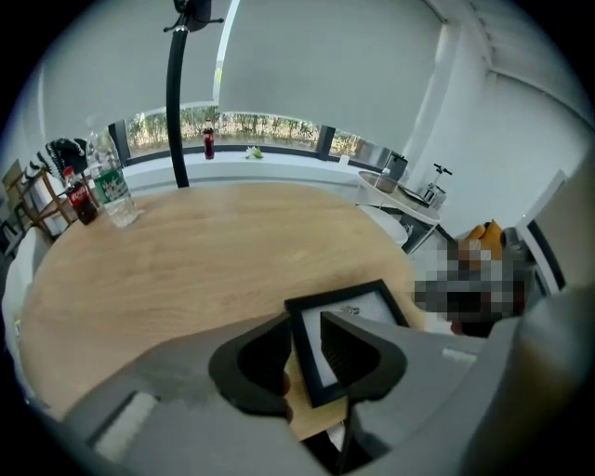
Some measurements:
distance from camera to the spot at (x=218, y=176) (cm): 72.7
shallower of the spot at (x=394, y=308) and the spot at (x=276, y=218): spot at (x=394, y=308)
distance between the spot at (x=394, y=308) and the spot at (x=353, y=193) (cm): 117.7
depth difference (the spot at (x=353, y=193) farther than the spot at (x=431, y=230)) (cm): 47.7
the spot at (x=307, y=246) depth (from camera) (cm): 23.5
